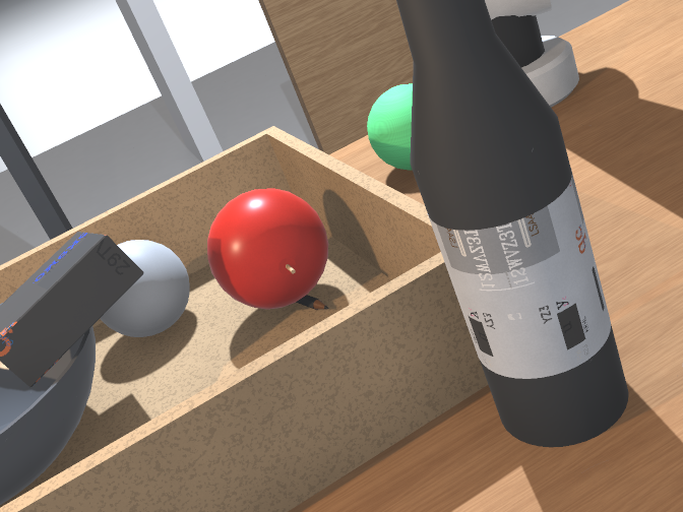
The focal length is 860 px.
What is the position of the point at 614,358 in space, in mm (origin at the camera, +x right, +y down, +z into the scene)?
(118, 44, 371)

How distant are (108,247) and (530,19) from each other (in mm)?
394

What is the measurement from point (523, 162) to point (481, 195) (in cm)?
2.0

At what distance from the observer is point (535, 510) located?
0.35m

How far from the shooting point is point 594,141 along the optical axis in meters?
0.61

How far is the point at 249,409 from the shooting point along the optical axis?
0.38m

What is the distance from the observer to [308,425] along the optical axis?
1.290 ft

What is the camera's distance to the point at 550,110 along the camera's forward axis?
32.6 centimetres

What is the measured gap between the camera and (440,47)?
1.004ft

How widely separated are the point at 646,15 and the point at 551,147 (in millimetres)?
548

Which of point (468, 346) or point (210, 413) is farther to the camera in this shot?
point (468, 346)

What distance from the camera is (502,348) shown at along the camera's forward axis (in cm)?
35.7

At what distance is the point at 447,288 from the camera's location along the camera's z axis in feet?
1.32

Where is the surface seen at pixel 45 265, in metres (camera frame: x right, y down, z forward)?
(-0.178, 0.006, 0.517)

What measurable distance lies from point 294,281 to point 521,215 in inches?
8.83

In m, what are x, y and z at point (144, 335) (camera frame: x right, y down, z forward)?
(-0.132, 0.054, 0.579)

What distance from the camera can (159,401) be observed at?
1.707 feet

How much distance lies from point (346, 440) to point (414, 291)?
78 mm

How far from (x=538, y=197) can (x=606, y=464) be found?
0.12 metres
